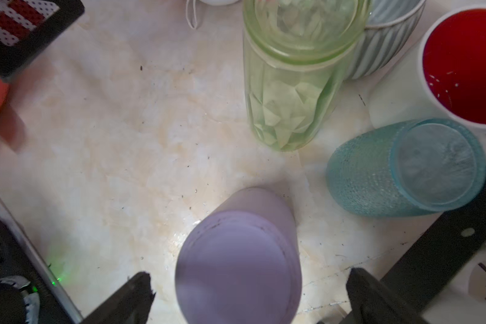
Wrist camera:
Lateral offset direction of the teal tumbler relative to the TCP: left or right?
Right
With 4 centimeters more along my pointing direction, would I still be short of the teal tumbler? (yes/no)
Yes
